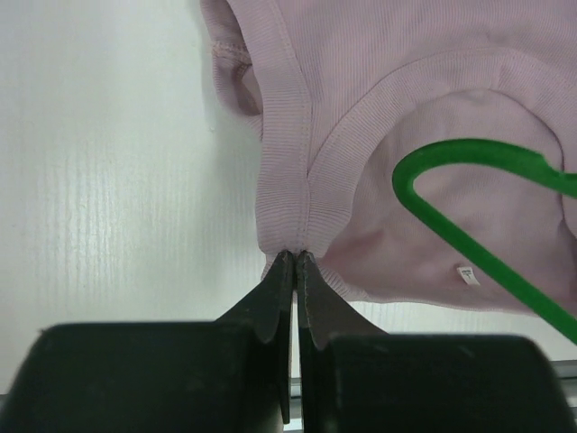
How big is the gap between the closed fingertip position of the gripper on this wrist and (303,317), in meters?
0.07

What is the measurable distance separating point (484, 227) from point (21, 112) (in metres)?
0.29

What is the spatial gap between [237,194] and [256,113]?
0.172 feet

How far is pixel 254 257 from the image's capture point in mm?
231

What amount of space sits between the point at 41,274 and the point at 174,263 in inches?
3.10

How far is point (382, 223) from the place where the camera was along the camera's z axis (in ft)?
0.73

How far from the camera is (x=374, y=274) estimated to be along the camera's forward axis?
8.72 inches

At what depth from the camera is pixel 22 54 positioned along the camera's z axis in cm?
19.8

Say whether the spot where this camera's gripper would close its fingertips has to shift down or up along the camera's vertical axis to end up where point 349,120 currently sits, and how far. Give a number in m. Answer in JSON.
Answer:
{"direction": "up", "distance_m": 0.071}

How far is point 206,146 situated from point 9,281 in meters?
0.14

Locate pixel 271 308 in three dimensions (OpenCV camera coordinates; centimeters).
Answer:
(-0.5, 2.3, 8.8)

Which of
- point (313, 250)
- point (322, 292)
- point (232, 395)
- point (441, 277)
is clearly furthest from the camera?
point (441, 277)

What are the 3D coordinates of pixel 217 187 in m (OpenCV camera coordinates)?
(-0.047, -0.019, 0.222)

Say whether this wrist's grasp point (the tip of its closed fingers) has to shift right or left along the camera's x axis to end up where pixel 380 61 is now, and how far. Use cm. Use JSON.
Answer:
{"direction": "right", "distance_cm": 4.6}

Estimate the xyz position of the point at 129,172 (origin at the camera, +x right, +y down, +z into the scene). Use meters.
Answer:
(-0.100, -0.027, 0.213)

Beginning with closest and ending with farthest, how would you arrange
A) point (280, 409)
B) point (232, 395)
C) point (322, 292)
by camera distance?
point (232, 395) < point (280, 409) < point (322, 292)

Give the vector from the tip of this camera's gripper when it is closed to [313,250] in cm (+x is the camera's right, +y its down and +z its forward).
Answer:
(0.9, -0.3, 2.4)

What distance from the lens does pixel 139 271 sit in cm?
22.1

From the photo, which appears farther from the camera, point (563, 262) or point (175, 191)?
point (563, 262)

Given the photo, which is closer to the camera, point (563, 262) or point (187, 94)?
point (187, 94)

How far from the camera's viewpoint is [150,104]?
21.1 cm

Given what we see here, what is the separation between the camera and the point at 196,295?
0.747 ft

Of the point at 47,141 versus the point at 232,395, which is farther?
the point at 47,141

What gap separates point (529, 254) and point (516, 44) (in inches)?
5.43

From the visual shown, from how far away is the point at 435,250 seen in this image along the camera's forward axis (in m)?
0.23

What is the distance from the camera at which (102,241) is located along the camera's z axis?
215mm

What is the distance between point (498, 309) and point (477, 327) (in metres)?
0.04
